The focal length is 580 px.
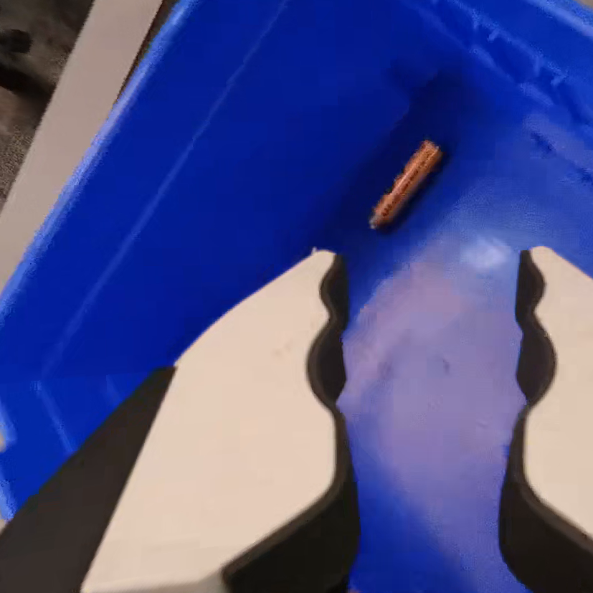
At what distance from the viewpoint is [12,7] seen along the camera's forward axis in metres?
1.983

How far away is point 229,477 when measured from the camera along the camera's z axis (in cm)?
7.7

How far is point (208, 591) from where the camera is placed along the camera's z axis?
0.065m

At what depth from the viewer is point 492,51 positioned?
16.4cm

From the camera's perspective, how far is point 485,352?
0.212 metres

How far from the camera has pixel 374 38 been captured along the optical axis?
215 millimetres

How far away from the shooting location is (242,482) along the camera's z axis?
7.6 cm

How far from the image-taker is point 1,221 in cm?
45.3
